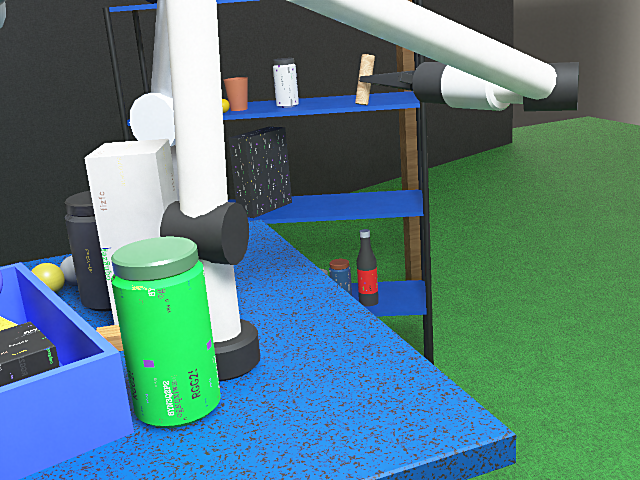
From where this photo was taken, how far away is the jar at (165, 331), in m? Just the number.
0.584
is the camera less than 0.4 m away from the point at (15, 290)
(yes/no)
no
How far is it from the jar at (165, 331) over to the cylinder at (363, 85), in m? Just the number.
0.649
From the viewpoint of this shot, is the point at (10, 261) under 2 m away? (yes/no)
no
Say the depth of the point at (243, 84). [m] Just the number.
2.060
